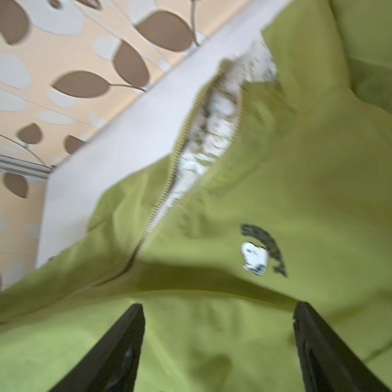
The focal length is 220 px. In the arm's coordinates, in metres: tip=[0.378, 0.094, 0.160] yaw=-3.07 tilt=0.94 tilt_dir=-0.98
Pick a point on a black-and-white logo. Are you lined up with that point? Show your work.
Black-and-white logo: at (254, 258)
Where the gripper would land if lowered vertically: (291, 291)
Gap right in the image ~ -0.032 m
Gap up in the image ~ 0.024 m
Image right, in the arm's axes = (cos(yaw), sin(yaw)) = (cos(-3.07), sin(-3.07)) = (-0.997, -0.072)
Image up, in the arm's axes = (-sin(yaw), cos(yaw)) = (0.072, -0.997)
Move = gap right * image right + gap up * image up = -0.032 * (-0.997, -0.072) + 0.024 * (0.072, -0.997) = (0.034, -0.022) m
New position = tip + move = (0.378, 0.094) + (0.034, -0.022) = (0.412, 0.072) m
Distance to move = sqrt(0.034**2 + (-0.022)**2) = 0.040 m
Lined up (within 0.02 m)? 0.040 >= 0.02, so no
